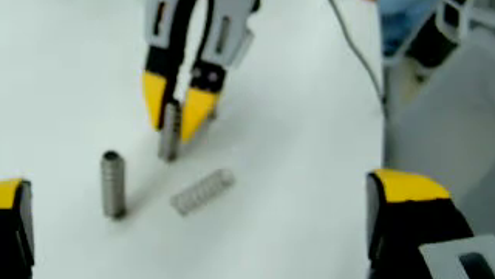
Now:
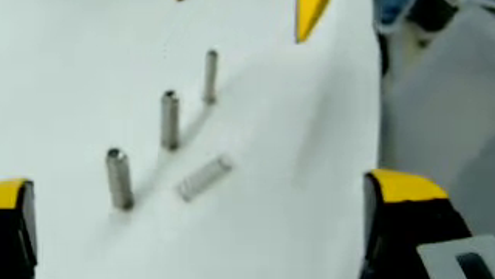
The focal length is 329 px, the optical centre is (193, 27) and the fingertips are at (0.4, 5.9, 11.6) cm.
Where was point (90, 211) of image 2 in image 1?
[84, 215]
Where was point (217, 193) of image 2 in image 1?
[215, 208]
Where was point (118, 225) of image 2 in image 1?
[112, 232]
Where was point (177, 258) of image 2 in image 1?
[172, 271]
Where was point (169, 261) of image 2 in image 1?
[163, 273]
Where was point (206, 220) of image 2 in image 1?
[204, 234]
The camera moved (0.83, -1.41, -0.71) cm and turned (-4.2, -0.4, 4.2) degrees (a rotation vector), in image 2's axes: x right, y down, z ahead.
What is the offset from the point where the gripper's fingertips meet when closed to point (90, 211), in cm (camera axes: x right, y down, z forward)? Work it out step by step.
Match in image 1: (84, 215)
Lens distortion: too large to triangulate
Depth ≈ 20.7 cm
Right of the camera ≈ -7.6 cm
Down from the camera ≈ 13.6 cm
Offset = (right, down, depth) − fingertips = (-7.6, 13.6, 20.7) − (0.4, 5.9, 11.6) = (-8.0, 7.7, 9.1) cm
Between the fingers? no
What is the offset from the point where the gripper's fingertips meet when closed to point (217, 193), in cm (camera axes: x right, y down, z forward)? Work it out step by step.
Match in image 1: (215, 208)
Lens distortion: too large to triangulate
Depth ≈ 23.2 cm
Right of the camera ≈ 1.8 cm
Down from the camera ≈ 12.9 cm
Offset = (right, down, depth) − fingertips = (1.8, 12.9, 23.2) − (0.4, 5.9, 11.6) = (1.4, 7.0, 11.6) cm
Between the fingers? no
